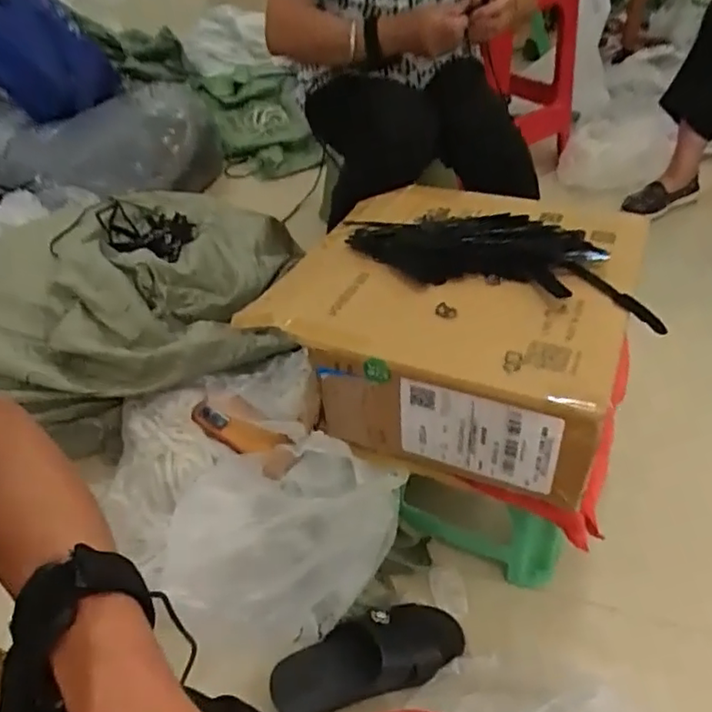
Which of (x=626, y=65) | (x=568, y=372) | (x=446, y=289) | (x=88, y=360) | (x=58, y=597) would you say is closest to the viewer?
(x=58, y=597)

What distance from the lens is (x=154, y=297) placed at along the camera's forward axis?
1005mm

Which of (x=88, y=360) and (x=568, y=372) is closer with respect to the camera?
(x=568, y=372)

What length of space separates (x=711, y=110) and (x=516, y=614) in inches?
46.34

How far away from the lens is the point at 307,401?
0.66m

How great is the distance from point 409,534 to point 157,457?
0.36 meters

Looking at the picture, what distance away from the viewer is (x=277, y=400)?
874 mm

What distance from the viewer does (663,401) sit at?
1043 mm

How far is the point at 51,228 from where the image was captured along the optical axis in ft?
3.99

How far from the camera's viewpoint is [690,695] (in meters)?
0.68

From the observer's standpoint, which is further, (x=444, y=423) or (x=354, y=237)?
(x=354, y=237)

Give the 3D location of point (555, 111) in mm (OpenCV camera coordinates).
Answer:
(484, -592, 1451)

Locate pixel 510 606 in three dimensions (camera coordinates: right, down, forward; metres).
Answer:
(0.198, 0.319, 0.769)

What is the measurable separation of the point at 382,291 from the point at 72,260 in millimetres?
560

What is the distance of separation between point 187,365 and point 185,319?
142 millimetres

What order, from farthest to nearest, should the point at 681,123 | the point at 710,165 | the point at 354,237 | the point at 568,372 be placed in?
the point at 710,165
the point at 681,123
the point at 354,237
the point at 568,372

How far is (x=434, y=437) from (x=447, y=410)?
0.132 ft

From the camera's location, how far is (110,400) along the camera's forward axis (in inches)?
36.50

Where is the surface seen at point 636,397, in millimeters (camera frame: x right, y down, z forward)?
(488, 73, 1045)

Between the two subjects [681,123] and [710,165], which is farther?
[710,165]

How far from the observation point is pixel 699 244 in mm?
1278

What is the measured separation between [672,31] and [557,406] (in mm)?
2218

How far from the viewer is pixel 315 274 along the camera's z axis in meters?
0.69
